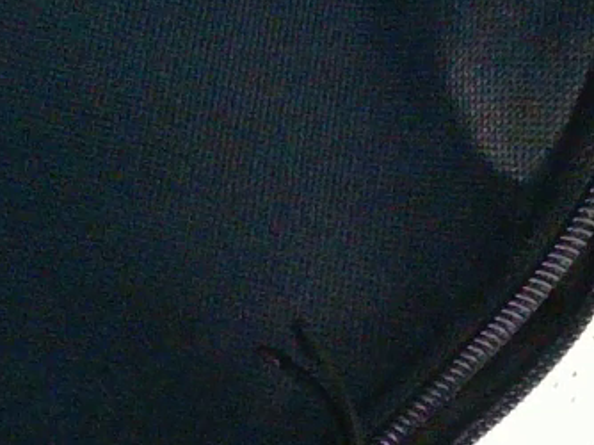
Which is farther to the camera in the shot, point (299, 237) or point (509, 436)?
point (509, 436)

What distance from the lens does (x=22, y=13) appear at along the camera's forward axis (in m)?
0.133

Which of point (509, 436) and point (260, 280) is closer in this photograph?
point (260, 280)

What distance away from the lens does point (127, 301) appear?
0.447 ft

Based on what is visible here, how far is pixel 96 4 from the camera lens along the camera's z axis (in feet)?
0.445

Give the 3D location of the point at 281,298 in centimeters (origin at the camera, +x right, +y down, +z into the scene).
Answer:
(-0.3, 1.5, 13.8)

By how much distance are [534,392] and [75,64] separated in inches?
5.49

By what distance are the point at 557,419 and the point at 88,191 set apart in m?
0.137

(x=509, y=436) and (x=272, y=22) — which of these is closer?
(x=272, y=22)

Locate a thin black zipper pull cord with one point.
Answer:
[315,383]

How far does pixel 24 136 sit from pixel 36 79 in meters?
0.011

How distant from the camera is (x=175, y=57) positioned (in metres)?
0.137

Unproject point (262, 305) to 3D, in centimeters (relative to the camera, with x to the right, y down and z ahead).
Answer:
(-0.7, 1.6, 13.8)

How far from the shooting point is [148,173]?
0.137 metres

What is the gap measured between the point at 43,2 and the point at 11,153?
0.096ft

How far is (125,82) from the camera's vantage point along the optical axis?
136mm

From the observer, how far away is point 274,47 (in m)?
0.140

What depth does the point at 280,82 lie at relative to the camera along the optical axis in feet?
0.459
